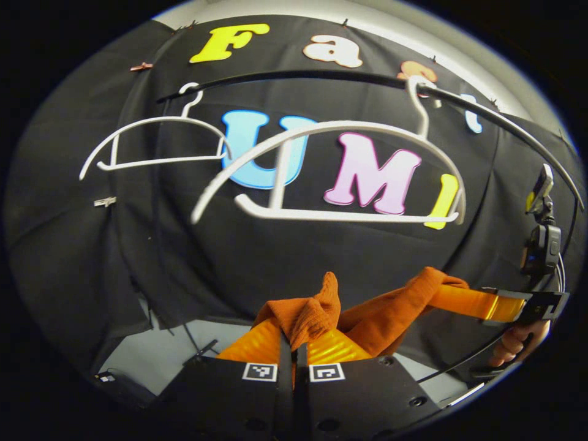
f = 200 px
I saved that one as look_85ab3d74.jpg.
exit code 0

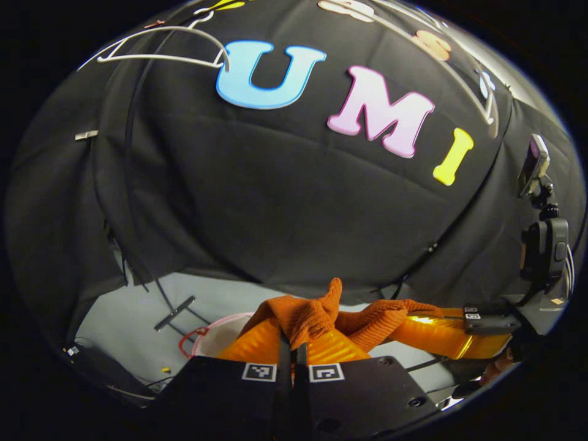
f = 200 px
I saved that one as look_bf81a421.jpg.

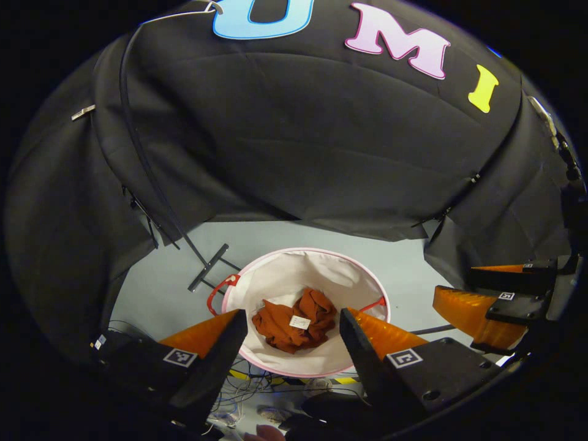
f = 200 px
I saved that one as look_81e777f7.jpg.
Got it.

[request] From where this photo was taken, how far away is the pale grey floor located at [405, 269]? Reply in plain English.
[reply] 42.8 inches or so.
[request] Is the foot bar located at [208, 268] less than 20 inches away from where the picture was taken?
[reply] no
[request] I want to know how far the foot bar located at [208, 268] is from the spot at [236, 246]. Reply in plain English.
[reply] Around 8.1 inches.
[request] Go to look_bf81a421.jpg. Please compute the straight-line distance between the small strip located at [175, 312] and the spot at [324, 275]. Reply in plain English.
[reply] I'd say 33.5 inches.
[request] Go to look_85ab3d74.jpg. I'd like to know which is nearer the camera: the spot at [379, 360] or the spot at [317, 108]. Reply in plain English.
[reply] The spot at [379, 360] sits closer.
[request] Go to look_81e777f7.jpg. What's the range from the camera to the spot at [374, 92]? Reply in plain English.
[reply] Somewhere near 16.7 inches.
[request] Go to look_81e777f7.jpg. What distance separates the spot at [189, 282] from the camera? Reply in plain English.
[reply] 34.5 inches.
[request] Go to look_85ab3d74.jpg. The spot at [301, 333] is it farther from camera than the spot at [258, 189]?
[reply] no
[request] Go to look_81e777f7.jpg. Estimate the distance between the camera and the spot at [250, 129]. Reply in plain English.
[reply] Close to 22.7 inches.
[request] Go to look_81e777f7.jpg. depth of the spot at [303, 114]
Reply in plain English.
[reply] Its depth is about 20.7 inches.
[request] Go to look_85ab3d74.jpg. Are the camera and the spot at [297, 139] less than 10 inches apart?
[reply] no
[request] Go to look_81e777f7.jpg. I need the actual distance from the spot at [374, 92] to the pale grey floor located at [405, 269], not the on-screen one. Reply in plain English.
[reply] ~44.8 inches
